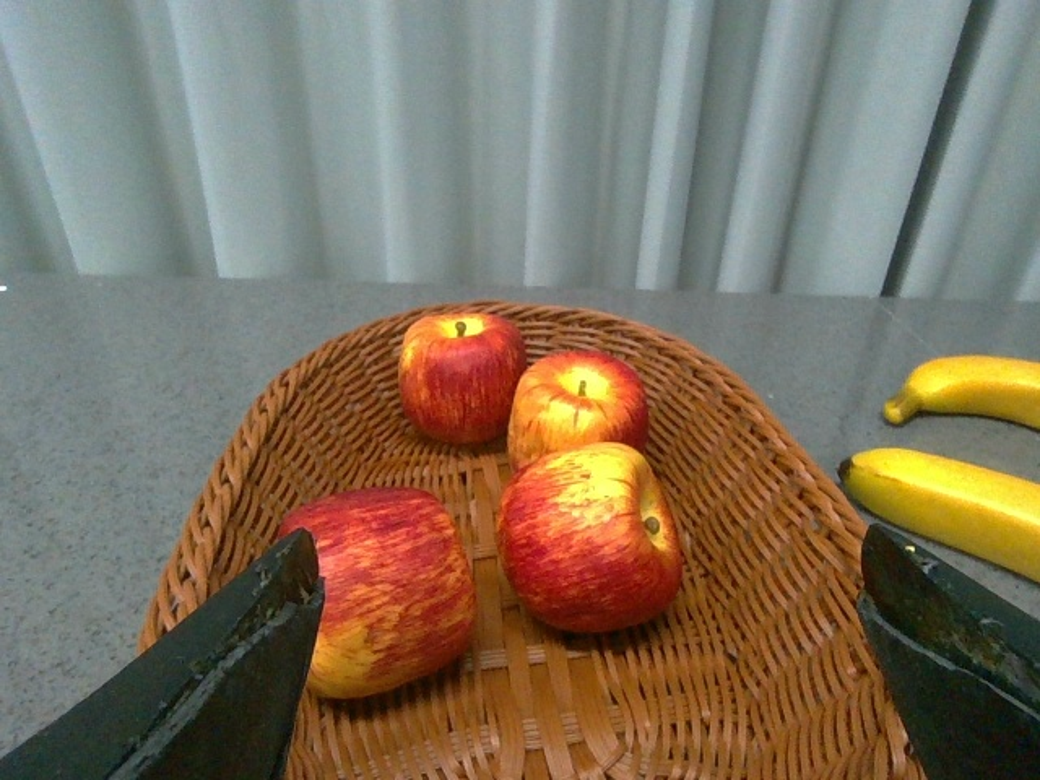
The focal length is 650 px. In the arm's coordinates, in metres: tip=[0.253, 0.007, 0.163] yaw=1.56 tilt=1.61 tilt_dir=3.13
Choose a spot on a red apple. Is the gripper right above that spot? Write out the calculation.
Red apple: pixel (463, 361)
Spot straight below the gripper: below the image
Gap right in the image ≈ -0.033 m
Gap up in the image ≈ 0.209 m
Image right, in the arm's axes = (cos(yaw), sin(yaw)) = (cos(1.56), sin(1.56)) = (0.011, 1.000)
Image up, in the arm's axes = (-sin(yaw), cos(yaw)) = (-1.000, 0.011)
Move = gap right × image right + gap up × image up = -0.033 × (0.011, 1.000) + 0.209 × (-1.000, 0.011) = (-0.209, -0.031) m
Goal = tip + move = (0.253, 0.007) + (-0.209, -0.031) = (0.044, -0.024) m
Distance to move = √((-0.209)² + (-0.031)²) = 0.211 m
Lined up (within 0.02 m)? 0.211 ≥ 0.02, so no
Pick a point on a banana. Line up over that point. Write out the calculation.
Banana: pixel (969, 507)
Spot straight below the gripper: below the image
Gap right in the image ≈ 0.208 m
Gap up in the image ≈ 0.165 m
Image right, in the arm's axes = (cos(yaw), sin(yaw)) = (cos(1.56), sin(1.56)) = (0.011, 1.000)
Image up, in the arm's axes = (-sin(yaw), cos(yaw)) = (-1.000, 0.011)
Move = gap right × image right + gap up × image up = 0.208 × (0.011, 1.000) + 0.165 × (-1.000, 0.011) = (-0.163, 0.210) m
Goal = tip + move = (0.253, 0.007) + (-0.163, 0.210) = (0.090, 0.217) m
Distance to move = √((-0.163)² + 0.210²) = 0.266 m
Lined up to begin with (within 0.02 m)? 0.266 ≥ 0.02, so no
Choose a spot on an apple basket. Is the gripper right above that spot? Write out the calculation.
Apple basket: pixel (753, 681)
Spot straight below the gripper: below the image
Gap right in the image ≈ 0.079 m
Gap up in the image ≈ 0.077 m
Image right, in the arm's axes = (cos(yaw), sin(yaw)) = (cos(1.56), sin(1.56)) = (0.011, 1.000)
Image up, in the arm's axes = (-sin(yaw), cos(yaw)) = (-1.000, 0.011)
Move = gap right × image right + gap up × image up = 0.079 × (0.011, 1.000) + 0.077 × (-1.000, 0.011) = (-0.076, 0.080) m
Goal = tip + move = (0.253, 0.007) + (-0.076, 0.080) = (0.177, 0.087) m
Distance to move = √((-0.076)² + 0.080²) = 0.110 m
Lined up (within 0.02 m)? 0.110 ≥ 0.02, so no
